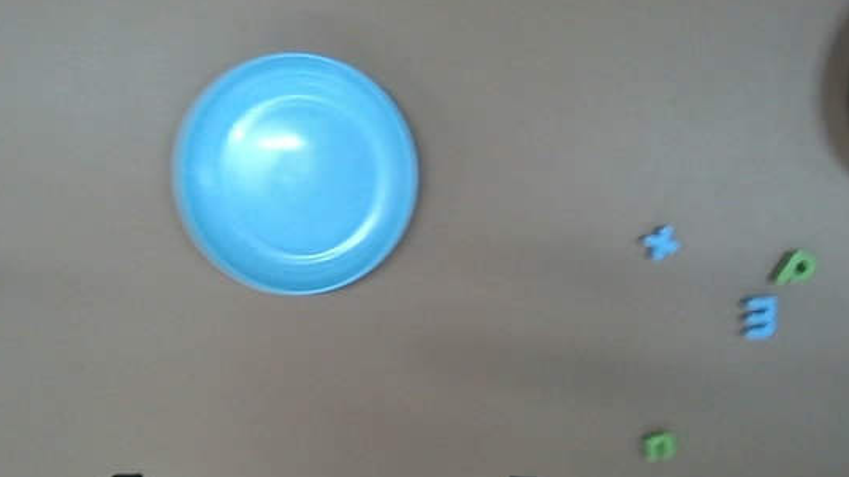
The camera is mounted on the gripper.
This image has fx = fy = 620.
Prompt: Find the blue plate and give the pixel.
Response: [296, 173]

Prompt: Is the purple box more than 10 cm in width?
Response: I can't see the purple box here.

